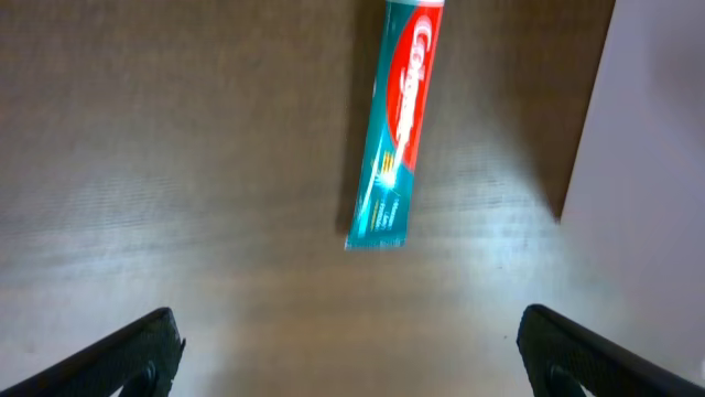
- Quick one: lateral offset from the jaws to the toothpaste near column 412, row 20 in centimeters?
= right by 2.2
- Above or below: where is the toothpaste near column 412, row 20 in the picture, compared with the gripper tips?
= above
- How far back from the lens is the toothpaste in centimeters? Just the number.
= 12.7
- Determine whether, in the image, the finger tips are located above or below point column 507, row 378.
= above
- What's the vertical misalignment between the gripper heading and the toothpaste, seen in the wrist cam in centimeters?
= up by 7.4
